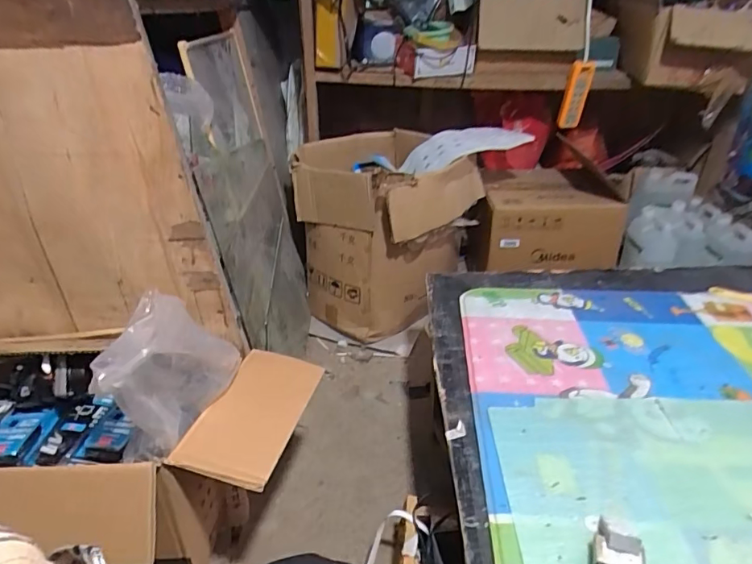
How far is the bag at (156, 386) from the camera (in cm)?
65.4
